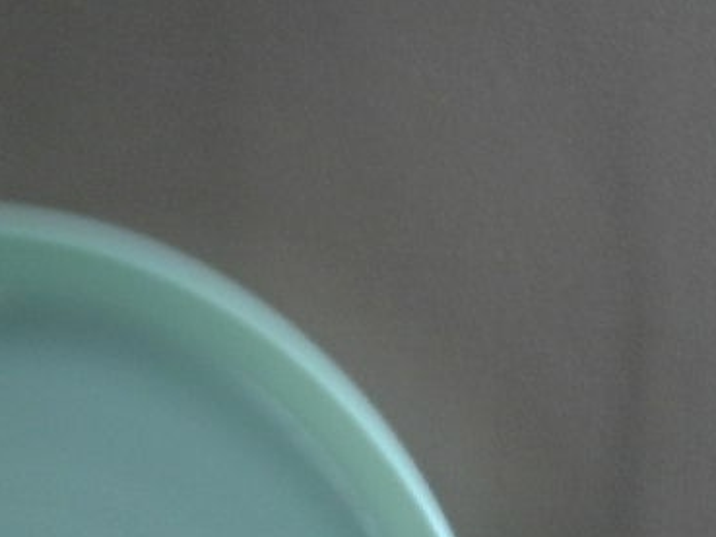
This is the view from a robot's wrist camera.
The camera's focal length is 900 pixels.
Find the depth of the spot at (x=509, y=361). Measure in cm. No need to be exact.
About 17 centimetres.
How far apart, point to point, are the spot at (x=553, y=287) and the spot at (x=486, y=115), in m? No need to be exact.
About 0.04 metres.
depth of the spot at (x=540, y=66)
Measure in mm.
About 173 millimetres.
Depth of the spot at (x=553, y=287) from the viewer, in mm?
About 168 millimetres.
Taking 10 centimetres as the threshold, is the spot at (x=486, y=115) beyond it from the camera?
Yes.
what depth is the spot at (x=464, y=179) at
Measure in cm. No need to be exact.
About 17 centimetres.
